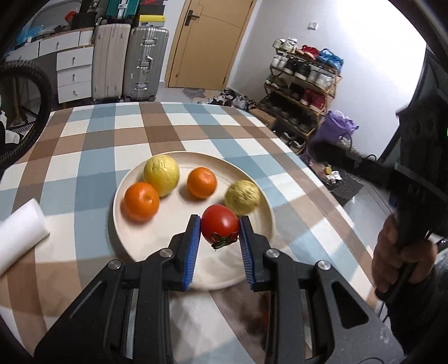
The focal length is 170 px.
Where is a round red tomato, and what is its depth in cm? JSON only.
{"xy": [218, 220], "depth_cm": 11.5}
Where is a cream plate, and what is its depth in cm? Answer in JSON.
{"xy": [218, 269], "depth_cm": 19.0}
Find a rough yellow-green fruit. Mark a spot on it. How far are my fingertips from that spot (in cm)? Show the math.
Where the fingertips would meet: pixel (219, 221), depth ≈ 13.1 cm
Rough yellow-green fruit: pixel (161, 172), depth ≈ 23.4 cm
Forward = object depth − fingertip depth = 23.4 − 13.1 = 10.3 cm
Right of the fingertips ≈ -8.2 cm
Down from the fingertips ≈ -4.0 cm
Straight-line distance = √(forward² + right² + down²) = √(10.3² + (-8.2)² + (-4.0)²) = 13.8 cm
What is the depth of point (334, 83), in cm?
129.2
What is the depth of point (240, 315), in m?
0.17
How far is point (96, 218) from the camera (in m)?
0.20
